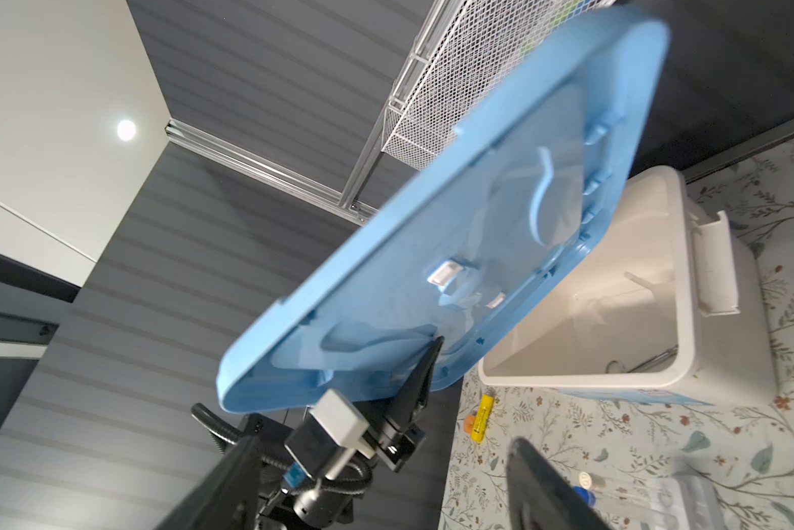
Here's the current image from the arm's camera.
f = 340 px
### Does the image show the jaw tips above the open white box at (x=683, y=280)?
no

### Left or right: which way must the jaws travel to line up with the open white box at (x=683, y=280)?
right

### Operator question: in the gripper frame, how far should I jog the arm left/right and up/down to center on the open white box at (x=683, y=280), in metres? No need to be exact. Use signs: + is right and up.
0.29, -0.07

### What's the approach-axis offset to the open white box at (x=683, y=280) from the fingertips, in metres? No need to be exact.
0.22

